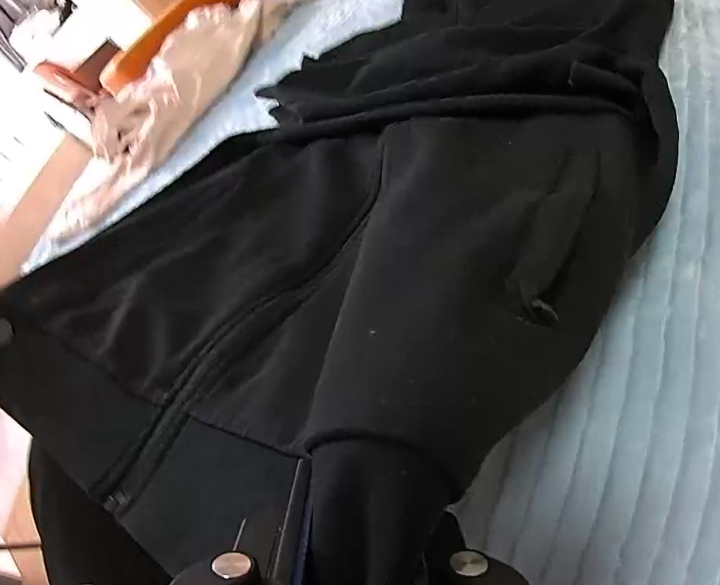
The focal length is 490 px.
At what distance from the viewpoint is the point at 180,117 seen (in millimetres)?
756

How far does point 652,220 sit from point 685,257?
0.093 ft

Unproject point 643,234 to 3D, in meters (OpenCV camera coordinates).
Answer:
(0.159, -0.037, 0.238)

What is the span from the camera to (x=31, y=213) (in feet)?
7.590

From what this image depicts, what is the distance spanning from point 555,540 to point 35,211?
2981 mm

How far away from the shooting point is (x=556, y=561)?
0.592 feet

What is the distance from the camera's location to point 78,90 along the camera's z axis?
190.3cm

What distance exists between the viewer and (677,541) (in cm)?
15.6

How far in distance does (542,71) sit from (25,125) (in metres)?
3.131

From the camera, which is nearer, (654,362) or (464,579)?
(464,579)

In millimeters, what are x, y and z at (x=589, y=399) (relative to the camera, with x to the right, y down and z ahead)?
(114, 50, 216)

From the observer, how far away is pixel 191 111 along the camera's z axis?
753mm

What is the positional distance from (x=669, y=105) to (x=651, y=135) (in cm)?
3.4

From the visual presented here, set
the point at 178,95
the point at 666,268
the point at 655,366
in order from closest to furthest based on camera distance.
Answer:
the point at 655,366, the point at 666,268, the point at 178,95

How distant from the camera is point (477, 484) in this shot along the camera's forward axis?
0.222 meters

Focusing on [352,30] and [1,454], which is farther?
[1,454]

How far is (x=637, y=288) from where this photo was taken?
232mm

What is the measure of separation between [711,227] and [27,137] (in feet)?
10.720

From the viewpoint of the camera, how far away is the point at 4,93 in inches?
86.28

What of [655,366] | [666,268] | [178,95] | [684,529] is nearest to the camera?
[684,529]

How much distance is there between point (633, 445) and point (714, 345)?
0.226 feet

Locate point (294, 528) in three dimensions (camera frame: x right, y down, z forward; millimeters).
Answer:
(-13, 46, 87)

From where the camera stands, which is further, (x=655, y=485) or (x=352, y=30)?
(x=352, y=30)
